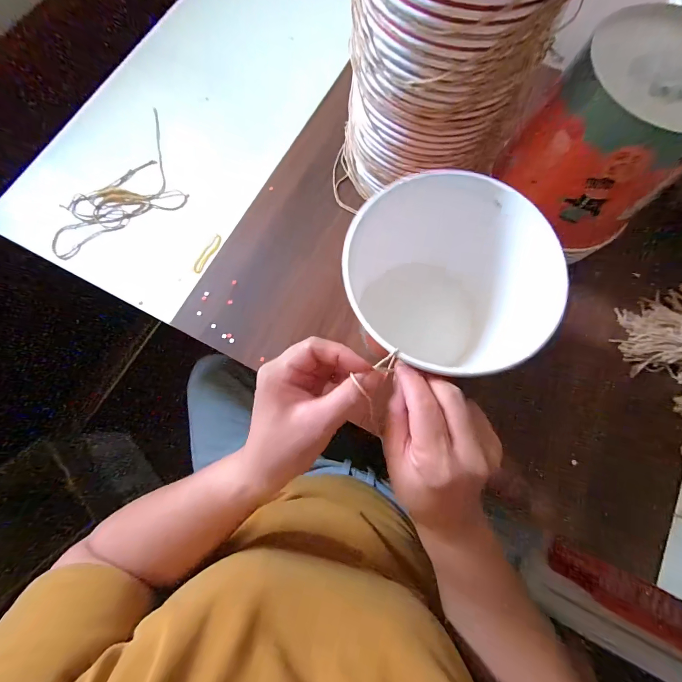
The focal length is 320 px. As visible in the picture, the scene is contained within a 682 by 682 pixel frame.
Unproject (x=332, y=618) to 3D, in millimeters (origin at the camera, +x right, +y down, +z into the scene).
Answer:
(-6, 185, 215)

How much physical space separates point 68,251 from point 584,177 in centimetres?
55.7

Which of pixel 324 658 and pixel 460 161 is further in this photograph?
pixel 460 161

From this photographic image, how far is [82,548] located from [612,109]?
55.1 cm

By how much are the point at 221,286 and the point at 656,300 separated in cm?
50.7

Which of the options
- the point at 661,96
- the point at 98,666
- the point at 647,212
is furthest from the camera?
the point at 647,212

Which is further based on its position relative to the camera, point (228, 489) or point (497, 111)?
point (497, 111)

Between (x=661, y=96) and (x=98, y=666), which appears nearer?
(x=98, y=666)

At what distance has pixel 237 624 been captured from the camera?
199 millimetres

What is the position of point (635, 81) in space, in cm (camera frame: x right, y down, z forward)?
(22.9, -20.1, 25.1)

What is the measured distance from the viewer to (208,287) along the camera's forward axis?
37.8cm

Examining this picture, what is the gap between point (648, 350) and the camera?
1.168ft

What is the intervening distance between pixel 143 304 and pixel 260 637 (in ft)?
1.099

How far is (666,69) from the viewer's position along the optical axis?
0.824 ft

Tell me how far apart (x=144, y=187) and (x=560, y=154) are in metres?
0.468

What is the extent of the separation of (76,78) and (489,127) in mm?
745

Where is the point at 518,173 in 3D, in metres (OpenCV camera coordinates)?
(0.175, -0.165, 0.319)

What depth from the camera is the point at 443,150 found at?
31.6 cm

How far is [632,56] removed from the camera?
0.828 feet

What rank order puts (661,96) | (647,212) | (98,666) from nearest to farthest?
(98,666), (661,96), (647,212)

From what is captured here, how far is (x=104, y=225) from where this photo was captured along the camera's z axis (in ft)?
1.323

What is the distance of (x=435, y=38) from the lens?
229 millimetres

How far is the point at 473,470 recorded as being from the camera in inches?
7.68
